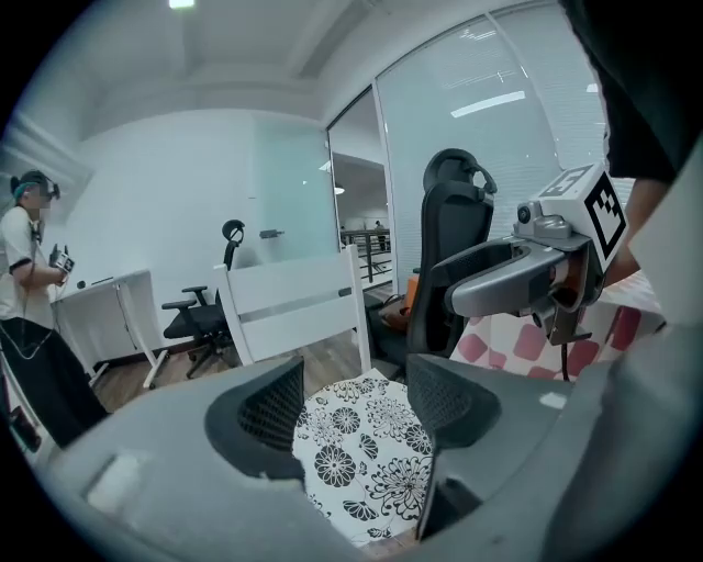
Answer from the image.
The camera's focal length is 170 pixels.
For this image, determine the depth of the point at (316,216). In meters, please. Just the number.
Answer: 1.838
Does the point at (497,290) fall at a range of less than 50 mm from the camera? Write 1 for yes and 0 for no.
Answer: 0
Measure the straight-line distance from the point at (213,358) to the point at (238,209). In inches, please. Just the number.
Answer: 56.6
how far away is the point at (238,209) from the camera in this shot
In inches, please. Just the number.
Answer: 53.9
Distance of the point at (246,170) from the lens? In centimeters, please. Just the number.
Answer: 132.5
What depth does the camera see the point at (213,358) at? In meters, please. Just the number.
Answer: 1.145
